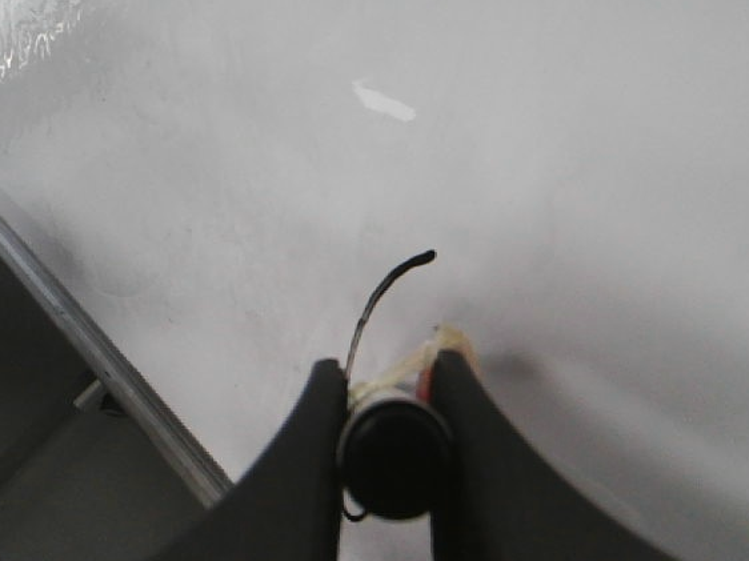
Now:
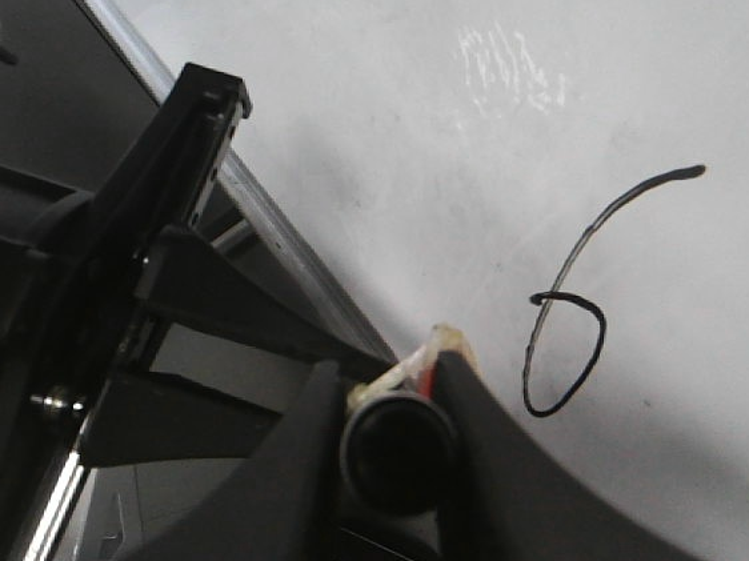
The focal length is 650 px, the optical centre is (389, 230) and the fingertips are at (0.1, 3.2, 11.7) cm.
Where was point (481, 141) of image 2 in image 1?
[260, 247]
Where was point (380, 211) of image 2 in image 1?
[189, 325]
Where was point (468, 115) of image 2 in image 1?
[246, 222]
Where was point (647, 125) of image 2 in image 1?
[384, 216]
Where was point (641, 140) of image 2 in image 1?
[383, 230]
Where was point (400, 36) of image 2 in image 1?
[178, 152]
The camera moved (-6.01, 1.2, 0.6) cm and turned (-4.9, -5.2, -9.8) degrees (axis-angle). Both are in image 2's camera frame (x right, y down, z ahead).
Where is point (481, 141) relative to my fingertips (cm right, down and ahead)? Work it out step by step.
Match in image 1: (260, 247)
Lens distortion: small
Without the rotation = (260, 247) rotated by (4.9, 5.2, 9.8) degrees = (324, 175)
Shift in x = 324 - 481 = -157 px
Pixels from centre = 324 - 389 = -65 px
Depth = (focal length · move right - pixels from centre · move ahead) / shift = (650 · (-6.01) - (-65) · 0.6) / (-157) = (-3906.5 - (-39)) / (-157) = -3867.5 / (-157) = 24.6 cm
Right of the camera = (x - centre x) · depth / focal length = (481 - 389) · 24.6 / 650 = 3.5 cm
Down from the camera = (y - centre y) · depth / focal length = (141 - 230) · 24.6 / 650 = -3.4 cm
Offset = (right, down, depth) - fingertips = (3.5, -3.4, 24.6) - (0.1, 3.2, 11.7) = (3.4, -6.6, 12.9) cm
Is that point where the fingertips would close? no
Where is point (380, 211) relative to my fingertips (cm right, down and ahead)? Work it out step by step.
Match in image 1: (189, 325)
Lens distortion: small
Without the rotation = (189, 325) rotated by (4.9, 5.2, 9.8) degrees = (245, 238)
Shift in x = 245 - 380 = -135 px
Pixels from centre = 245 - 389 = -144 px
Depth = (focal length · move right - pixels from centre · move ahead) / shift = (650 · (-6.01) - (-144) · 0.6) / (-135) = (-3906.5 - (-86.4)) / (-135) = -3820.1 / (-135) = 28.3 cm
Right of the camera = (x - centre x) · depth / focal length = (380 - 389) · 28.3 / 650 = -0.4 cm
Down from the camera = (y - centre y) · depth / focal length = (211 - 230) · 28.3 / 650 = -0.8 cm
Offset = (right, down, depth) - fingertips = (-0.4, -0.8, 28.3) - (0.1, 3.2, 11.7) = (-0.5, -4.0, 16.6) cm
Is that point where the fingertips would close? no
